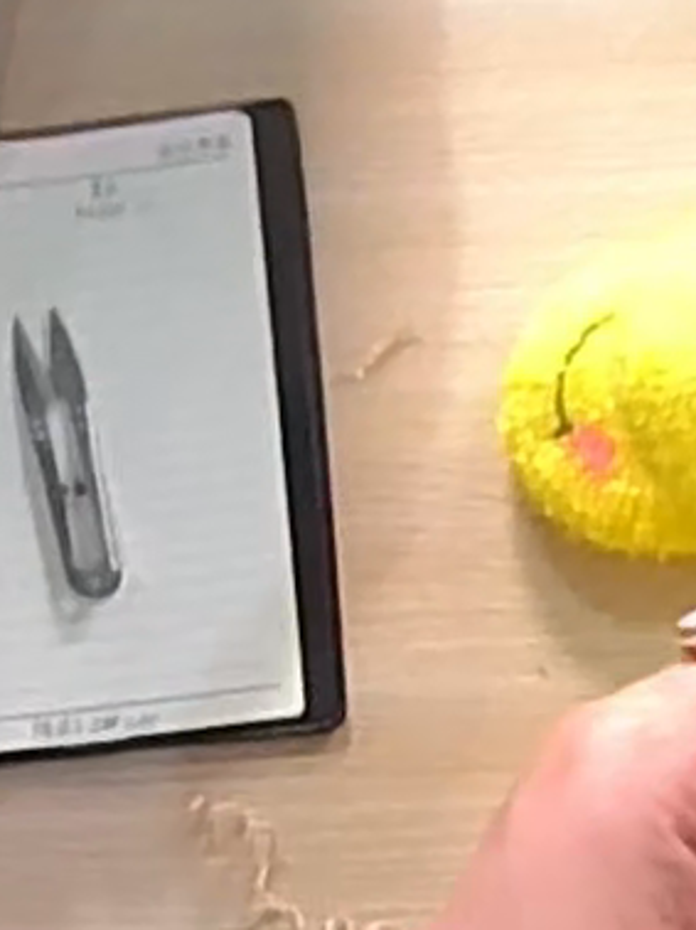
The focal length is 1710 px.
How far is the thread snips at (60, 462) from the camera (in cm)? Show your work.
Edges: (47, 314), (104, 599)
Actual size ≈ 11.5 cm
Size in the image = √((104 - 47)² + (599 - 314)²) = 291 px
Distance from the camera = focal length × actual size / size in the image = 1710 × 11.5 / 291 = 67.6 cm
